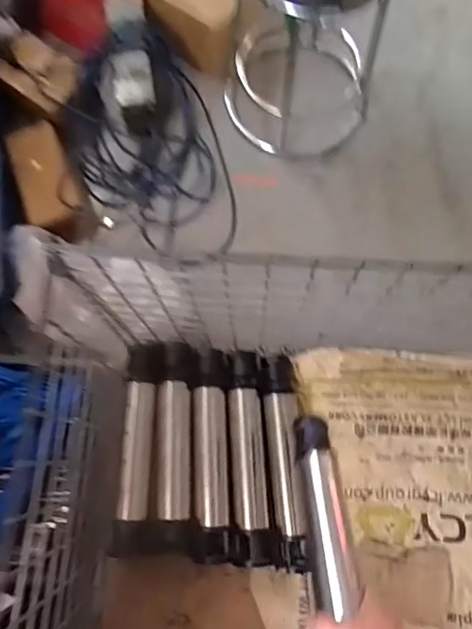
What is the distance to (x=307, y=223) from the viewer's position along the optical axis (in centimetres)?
134.6

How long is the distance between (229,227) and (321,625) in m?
0.892

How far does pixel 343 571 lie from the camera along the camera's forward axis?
2.193 ft

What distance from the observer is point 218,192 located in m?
1.302

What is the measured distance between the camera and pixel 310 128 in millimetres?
1363

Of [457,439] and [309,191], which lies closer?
[457,439]

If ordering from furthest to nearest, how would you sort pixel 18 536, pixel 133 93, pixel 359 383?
1. pixel 133 93
2. pixel 359 383
3. pixel 18 536

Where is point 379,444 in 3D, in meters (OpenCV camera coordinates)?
(0.270, 0.242, 1.004)

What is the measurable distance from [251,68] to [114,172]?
17.90 inches

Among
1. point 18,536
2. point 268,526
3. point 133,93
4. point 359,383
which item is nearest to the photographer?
point 18,536

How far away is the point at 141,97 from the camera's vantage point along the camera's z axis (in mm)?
1283

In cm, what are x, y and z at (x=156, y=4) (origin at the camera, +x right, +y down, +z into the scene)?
(-21.1, -82.8, 134.4)

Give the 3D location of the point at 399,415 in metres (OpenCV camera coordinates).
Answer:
(0.311, 0.190, 1.016)

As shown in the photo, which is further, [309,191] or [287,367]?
[309,191]

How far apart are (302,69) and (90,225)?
2.279 feet

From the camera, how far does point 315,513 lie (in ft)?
2.386

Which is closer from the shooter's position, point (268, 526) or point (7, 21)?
point (268, 526)

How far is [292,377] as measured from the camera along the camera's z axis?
1.023 metres

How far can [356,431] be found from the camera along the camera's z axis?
3.297 feet

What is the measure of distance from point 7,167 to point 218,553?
95.6 cm

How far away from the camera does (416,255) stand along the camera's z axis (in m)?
1.341

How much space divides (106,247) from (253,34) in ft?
2.122

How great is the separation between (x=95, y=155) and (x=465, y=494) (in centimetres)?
114.8
